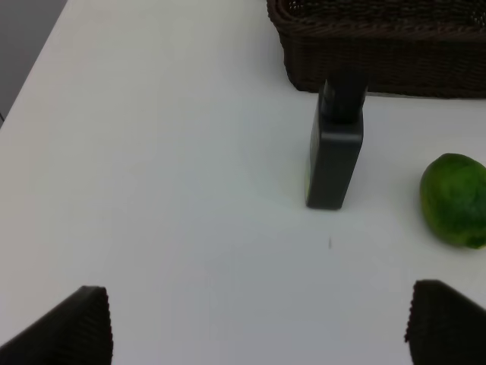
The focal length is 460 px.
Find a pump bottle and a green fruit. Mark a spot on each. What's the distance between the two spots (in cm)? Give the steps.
Pump bottle: pixel (334, 152), depth ~ 35.7 cm
Green fruit: pixel (456, 199), depth ~ 38.1 cm
Gap across the image ~ 11.0 cm
Depth gap = 38.1 - 35.7 = 2.4 cm
Distance = sqrt(gap across the image**2 + depth gap**2) = sqrt(11.0**2 + 2.4**2) = 11.3 cm
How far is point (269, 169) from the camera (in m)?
0.46
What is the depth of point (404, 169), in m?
0.47
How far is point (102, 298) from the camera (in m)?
0.12
